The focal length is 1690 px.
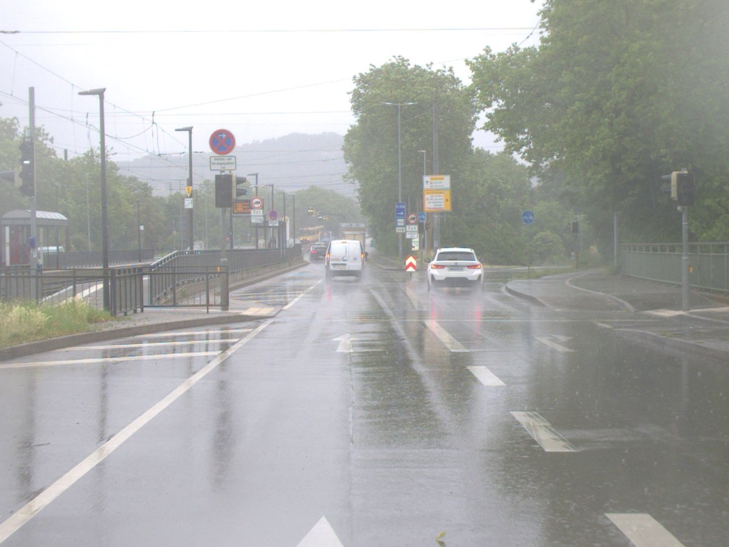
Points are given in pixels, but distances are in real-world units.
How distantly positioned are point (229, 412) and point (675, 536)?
96.8 feet

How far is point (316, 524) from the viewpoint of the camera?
9.51 meters

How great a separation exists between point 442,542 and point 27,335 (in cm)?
1588

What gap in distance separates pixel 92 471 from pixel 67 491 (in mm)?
926

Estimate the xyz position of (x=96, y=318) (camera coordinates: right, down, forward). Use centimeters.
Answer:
(-458, 76, 2907)

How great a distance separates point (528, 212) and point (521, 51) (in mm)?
9662

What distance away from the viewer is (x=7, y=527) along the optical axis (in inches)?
368

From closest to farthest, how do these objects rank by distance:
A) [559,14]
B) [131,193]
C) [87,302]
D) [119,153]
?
1. [87,302]
2. [119,153]
3. [131,193]
4. [559,14]

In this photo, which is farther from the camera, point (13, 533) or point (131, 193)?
point (131, 193)

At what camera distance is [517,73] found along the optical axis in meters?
66.2

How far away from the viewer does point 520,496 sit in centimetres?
1030

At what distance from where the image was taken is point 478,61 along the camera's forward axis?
222ft

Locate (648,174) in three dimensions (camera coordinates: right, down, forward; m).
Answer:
(10.53, -3.66, 62.40)

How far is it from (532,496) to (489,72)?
191ft

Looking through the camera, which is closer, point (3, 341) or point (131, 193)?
point (3, 341)

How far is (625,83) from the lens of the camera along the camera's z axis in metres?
67.9

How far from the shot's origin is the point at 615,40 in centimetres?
6712

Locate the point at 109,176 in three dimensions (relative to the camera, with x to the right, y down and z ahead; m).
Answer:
(-5.66, -2.14, 37.72)

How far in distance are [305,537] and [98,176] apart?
2933 cm

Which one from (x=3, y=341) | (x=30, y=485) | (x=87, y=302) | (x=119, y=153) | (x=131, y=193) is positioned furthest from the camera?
(x=131, y=193)

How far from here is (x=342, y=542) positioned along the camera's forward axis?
29.1 feet

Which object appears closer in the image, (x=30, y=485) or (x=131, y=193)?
(x=30, y=485)

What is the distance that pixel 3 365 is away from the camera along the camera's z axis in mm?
21225
